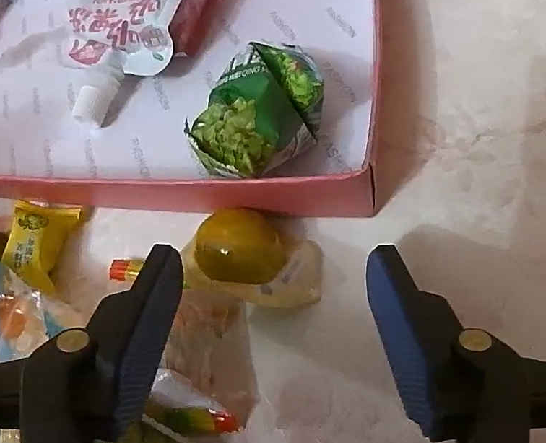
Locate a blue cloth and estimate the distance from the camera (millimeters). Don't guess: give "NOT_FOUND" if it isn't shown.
NOT_FOUND
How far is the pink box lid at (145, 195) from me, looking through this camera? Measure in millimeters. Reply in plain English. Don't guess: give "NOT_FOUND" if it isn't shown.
The distance from the camera to the pink box lid at (145, 195) is 145 mm.
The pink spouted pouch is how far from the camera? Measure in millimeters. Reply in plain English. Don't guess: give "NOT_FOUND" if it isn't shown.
The camera is separated from the pink spouted pouch by 174 mm.
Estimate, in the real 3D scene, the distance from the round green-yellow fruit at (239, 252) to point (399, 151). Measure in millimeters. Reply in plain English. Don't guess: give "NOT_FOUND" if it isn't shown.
The Euclidean distance from the round green-yellow fruit at (239, 252) to point (399, 151) measures 68 mm.
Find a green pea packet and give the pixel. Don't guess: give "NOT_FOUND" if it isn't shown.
(261, 112)
